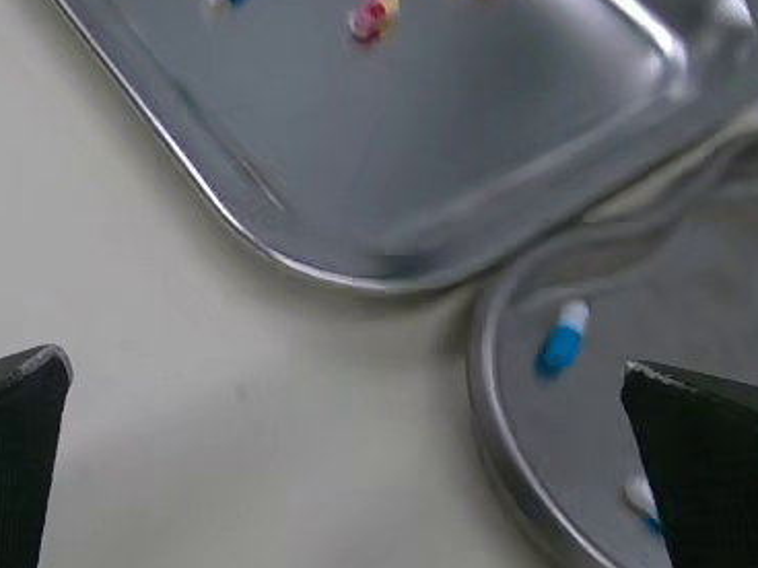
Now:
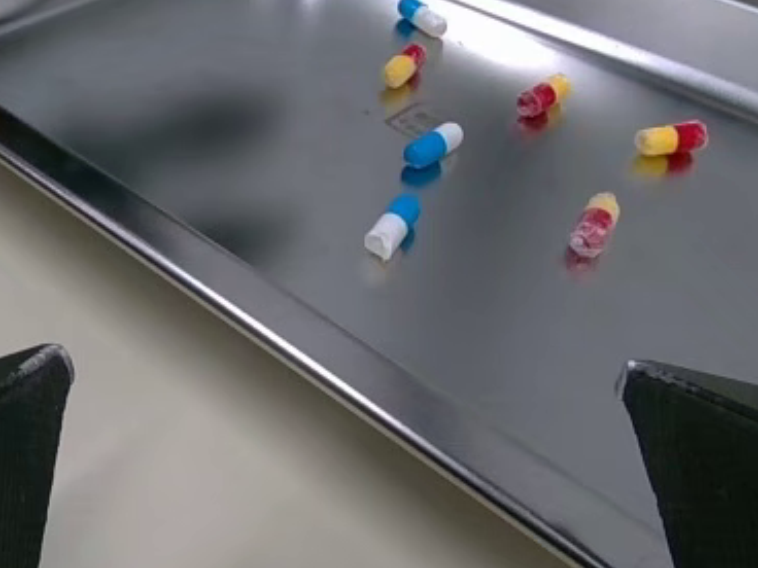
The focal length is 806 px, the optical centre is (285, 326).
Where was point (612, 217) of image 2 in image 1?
[387, 10]
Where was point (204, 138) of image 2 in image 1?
out of view
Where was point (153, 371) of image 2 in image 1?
[25, 38]
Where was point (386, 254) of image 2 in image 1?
[211, 0]
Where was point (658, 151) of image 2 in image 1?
out of view
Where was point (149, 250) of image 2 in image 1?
out of view
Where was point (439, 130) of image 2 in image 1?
out of view
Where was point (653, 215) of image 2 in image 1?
[431, 19]
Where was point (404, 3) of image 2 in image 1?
out of view
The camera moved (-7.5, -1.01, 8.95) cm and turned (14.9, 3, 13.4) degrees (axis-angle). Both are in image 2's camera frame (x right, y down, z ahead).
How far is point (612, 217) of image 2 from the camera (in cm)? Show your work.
In image 1: (387, 10)
Lens distortion: small
With the camera's turn undone = (387, 10) rotated by (-14.9, -3, -13.4) degrees = (292, 224)
Parallax in x = 292 − 612 = -320 px
Pixels from centre = 292 − 285 = 7 px
Depth = (focal length × move right − pixels from centre × move ahead) ÷ parallax = (806 × (-7.5) − 7 × 8.95) ÷ (-320) = (-6045 − 62.65) ÷ (-320) = -6107.65 ÷ (-320) = 19.1 cm
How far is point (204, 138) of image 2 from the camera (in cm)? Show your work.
In image 1: out of view, so can't triangulate
Depth ≈ 21.4 cm
